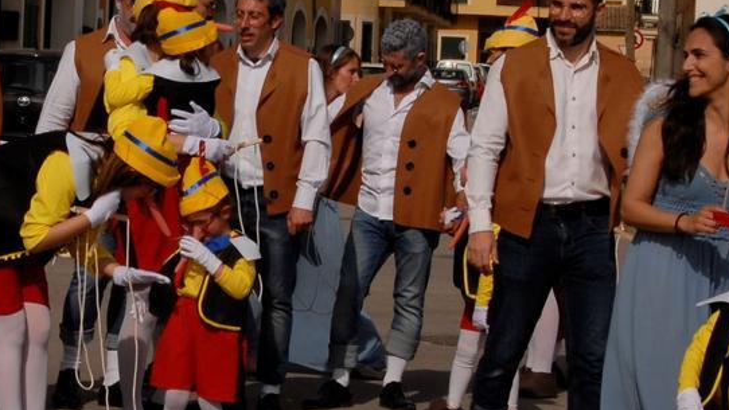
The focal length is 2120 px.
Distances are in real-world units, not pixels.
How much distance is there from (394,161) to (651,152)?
4322 millimetres

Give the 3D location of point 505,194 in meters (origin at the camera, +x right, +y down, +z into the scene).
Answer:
(0.54, -0.04, 8.20)

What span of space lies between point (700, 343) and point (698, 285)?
99cm

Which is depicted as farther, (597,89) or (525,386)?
(525,386)

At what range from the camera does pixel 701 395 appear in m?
6.21

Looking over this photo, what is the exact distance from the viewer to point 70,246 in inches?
334

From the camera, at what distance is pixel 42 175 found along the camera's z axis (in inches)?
324

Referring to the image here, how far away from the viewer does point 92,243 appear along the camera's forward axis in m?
8.54

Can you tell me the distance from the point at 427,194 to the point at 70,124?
233 centimetres

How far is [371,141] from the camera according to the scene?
457 inches

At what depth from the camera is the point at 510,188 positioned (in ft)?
26.8

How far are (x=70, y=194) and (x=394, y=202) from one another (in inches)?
136

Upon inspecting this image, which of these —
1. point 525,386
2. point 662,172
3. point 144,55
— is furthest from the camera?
point 525,386

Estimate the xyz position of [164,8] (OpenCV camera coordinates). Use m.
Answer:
(-0.87, -0.86, 9.29)

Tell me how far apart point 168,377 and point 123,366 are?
74 cm

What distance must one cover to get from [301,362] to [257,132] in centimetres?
135

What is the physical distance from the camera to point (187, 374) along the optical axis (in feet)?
27.9

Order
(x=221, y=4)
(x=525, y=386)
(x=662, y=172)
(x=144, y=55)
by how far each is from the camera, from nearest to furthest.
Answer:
1. (x=662, y=172)
2. (x=144, y=55)
3. (x=525, y=386)
4. (x=221, y=4)

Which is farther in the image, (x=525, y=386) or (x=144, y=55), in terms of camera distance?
(x=525, y=386)

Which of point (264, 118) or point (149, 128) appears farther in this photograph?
point (264, 118)

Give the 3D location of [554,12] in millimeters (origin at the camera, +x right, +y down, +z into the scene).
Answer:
(721, -729, 8107)

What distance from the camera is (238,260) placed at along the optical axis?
338 inches

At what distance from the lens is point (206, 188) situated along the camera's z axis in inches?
335
